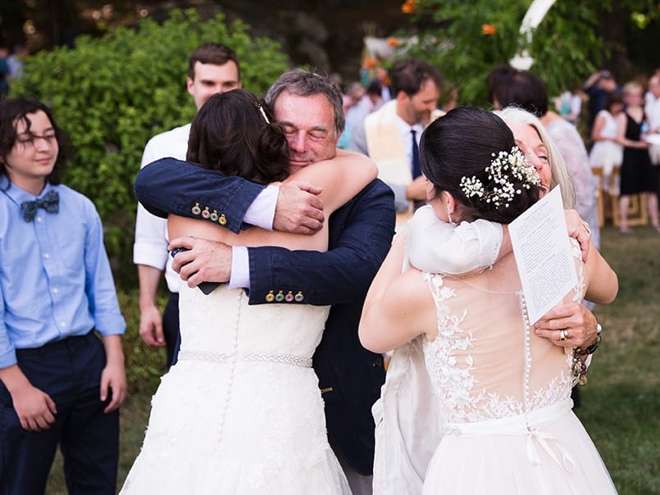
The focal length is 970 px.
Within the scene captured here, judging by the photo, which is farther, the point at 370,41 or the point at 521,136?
the point at 370,41

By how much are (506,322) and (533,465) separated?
365 mm

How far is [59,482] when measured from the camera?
16.2ft

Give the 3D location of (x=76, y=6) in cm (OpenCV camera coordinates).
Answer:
(-615, -586, 2358)

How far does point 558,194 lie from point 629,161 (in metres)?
11.6

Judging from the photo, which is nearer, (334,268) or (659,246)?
(334,268)

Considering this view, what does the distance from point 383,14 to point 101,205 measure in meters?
19.0

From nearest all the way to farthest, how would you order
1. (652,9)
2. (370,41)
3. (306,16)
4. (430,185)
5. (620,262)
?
(430,185) < (652,9) < (620,262) < (370,41) < (306,16)

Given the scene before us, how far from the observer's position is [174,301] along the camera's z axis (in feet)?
13.2

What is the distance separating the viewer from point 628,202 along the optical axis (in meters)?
13.2

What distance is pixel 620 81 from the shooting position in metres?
19.5

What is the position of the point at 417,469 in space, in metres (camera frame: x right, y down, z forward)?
(0.24, 0.61, 2.64)

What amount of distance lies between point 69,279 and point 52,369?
32 cm

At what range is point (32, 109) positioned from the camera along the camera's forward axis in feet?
11.4

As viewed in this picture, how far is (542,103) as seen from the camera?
16.3ft

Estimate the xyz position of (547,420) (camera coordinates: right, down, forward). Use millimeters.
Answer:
(549, 438, 2435)

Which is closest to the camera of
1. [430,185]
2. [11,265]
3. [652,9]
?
[430,185]

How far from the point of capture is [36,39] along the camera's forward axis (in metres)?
24.0

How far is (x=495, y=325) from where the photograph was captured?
2336 mm

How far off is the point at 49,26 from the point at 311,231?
21.4 metres

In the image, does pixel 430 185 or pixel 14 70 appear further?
pixel 14 70

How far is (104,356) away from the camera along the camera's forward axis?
362 centimetres

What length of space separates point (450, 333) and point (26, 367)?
68.1 inches
